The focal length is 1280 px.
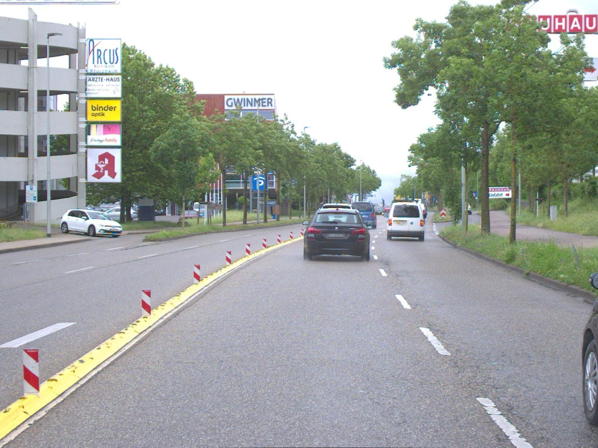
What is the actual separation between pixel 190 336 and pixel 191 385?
13.3 ft

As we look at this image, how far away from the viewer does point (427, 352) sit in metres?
13.6

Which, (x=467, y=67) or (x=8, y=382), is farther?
(x=467, y=67)

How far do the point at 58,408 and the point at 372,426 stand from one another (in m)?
2.36

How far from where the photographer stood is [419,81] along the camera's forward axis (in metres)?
48.8

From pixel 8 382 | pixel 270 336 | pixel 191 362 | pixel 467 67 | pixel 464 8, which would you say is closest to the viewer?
pixel 8 382

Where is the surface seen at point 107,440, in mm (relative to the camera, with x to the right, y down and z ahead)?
(-1232, 1387, 8281)

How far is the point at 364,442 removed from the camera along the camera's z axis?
27.6ft

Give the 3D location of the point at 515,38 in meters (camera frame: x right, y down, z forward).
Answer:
(7.06, -6.01, 41.64)

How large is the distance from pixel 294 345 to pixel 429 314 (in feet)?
16.3

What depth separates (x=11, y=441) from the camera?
832cm

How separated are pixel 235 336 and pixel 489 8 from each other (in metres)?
34.3

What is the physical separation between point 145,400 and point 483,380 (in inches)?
125

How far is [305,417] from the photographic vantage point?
9385mm

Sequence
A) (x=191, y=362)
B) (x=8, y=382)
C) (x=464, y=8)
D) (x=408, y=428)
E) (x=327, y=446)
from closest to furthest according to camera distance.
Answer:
(x=327, y=446) < (x=408, y=428) < (x=8, y=382) < (x=191, y=362) < (x=464, y=8)

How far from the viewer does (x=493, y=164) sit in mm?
49437

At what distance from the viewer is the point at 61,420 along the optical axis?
9.21m

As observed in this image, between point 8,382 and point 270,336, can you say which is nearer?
point 8,382

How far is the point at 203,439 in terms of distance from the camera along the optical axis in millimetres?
8338

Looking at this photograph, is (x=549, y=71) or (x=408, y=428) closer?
(x=408, y=428)

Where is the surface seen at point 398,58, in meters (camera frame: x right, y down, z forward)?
(3.80, -6.32, 49.00)

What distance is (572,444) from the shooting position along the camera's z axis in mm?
8539

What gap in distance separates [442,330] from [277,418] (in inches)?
276
